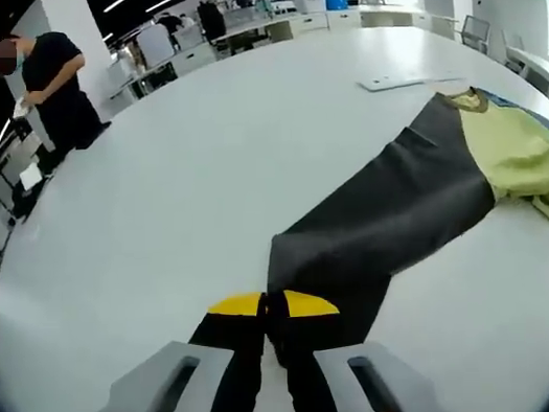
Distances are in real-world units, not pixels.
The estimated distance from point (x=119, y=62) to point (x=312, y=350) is 246.3 centimeters.
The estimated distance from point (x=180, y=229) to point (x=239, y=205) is 7.5 centimeters.
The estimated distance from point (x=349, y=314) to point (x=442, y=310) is 7.7 centimeters.
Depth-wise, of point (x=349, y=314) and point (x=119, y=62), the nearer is point (x=349, y=314).
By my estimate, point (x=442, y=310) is 11.7 centimeters from the camera.
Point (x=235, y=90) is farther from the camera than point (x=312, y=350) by 39.7 centimeters.
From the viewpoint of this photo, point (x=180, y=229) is 23.6 centimeters away.
